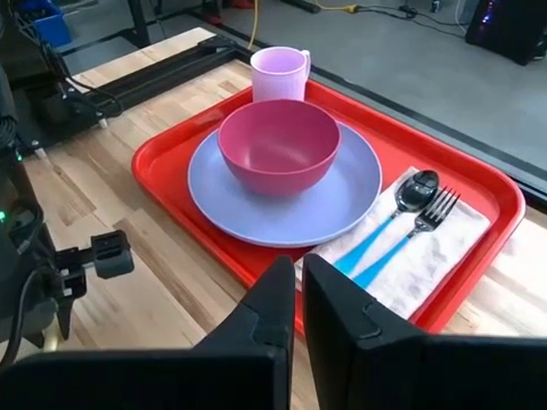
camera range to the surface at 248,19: 310.2cm
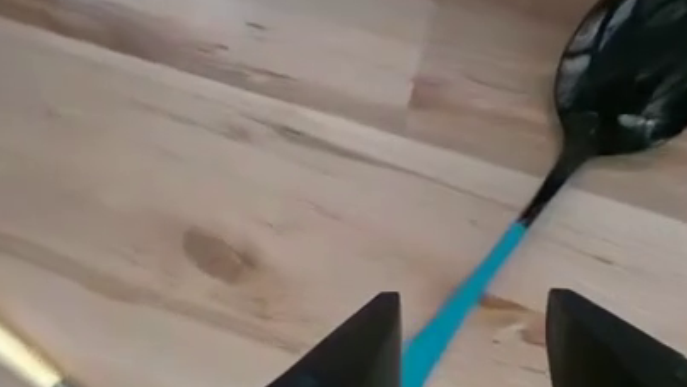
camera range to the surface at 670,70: 13.1cm
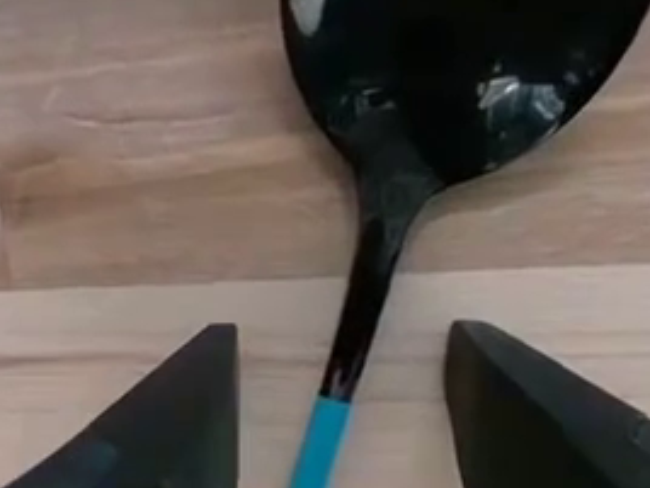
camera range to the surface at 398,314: 9.3cm
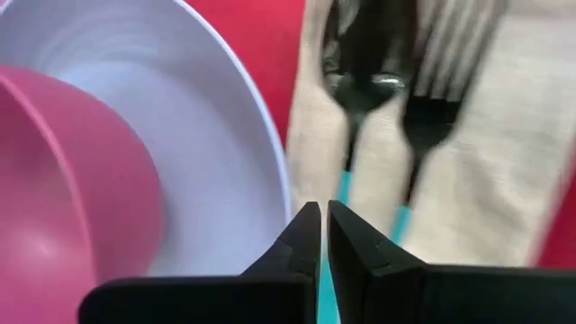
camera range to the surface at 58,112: 11.1cm
